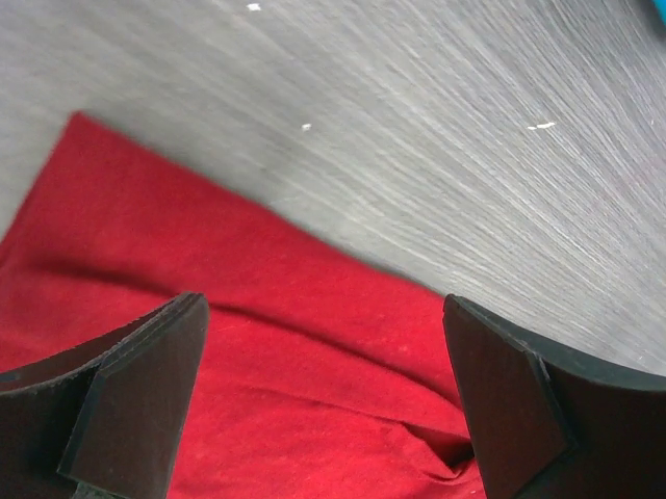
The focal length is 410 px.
Distance from the jaw tips to the red fabric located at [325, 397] along the approach axis?
Answer:
Approximately 1.2cm.
